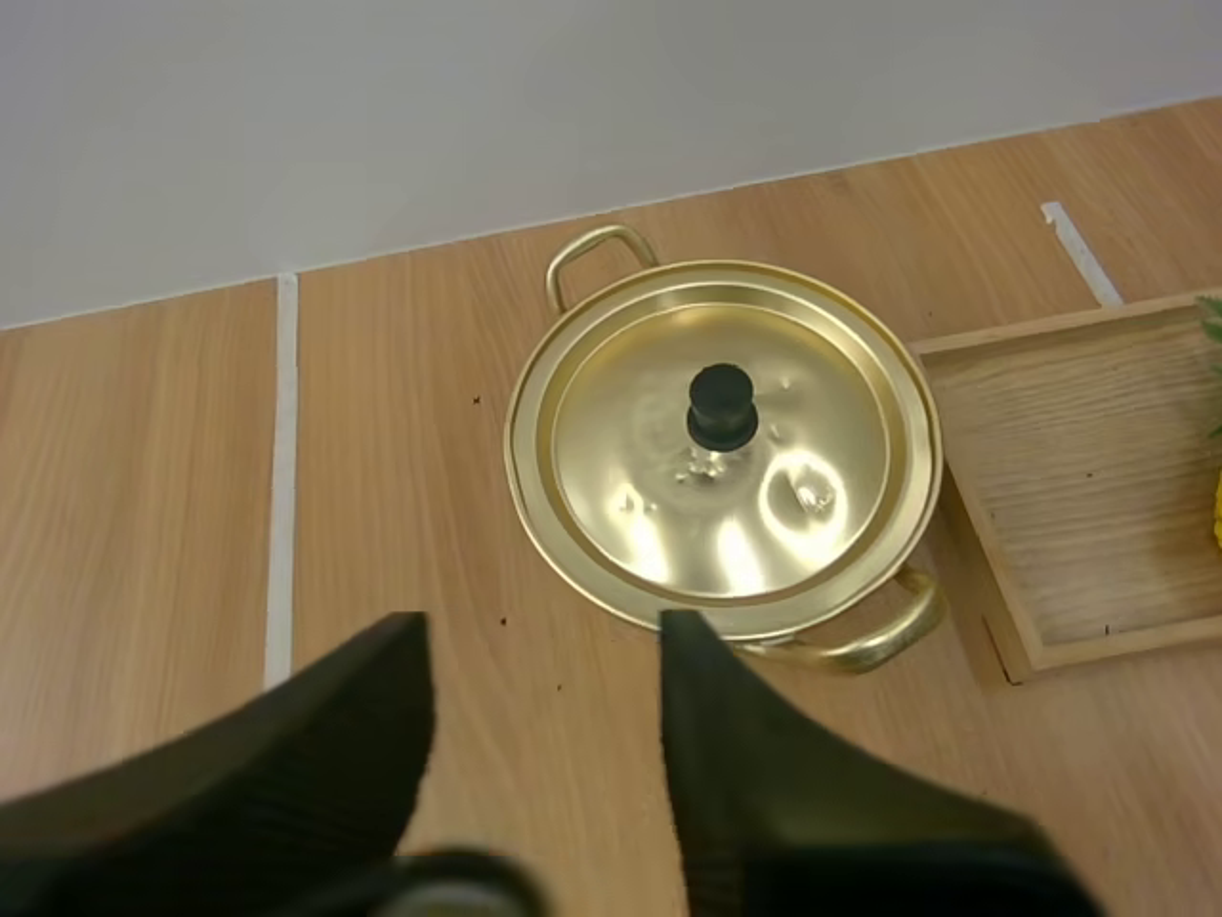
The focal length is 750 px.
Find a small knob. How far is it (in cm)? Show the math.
Location: (720, 405)
Opposite edges: (721, 363), (721, 451)
Size in pixels = 451 - 363 = 88 px
Actual size ≈ 3.4 cm
Depth = focal length · actual size / size in pixels = 750 · 3.4 / 88 = 29.0 cm
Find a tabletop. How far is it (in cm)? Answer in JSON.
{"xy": [155, 480], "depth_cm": 38.7}
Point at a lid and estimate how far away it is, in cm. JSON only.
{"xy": [764, 505], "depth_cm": 27.6}
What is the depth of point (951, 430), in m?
0.356
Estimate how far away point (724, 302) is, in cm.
32.7
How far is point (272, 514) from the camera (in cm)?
37.2
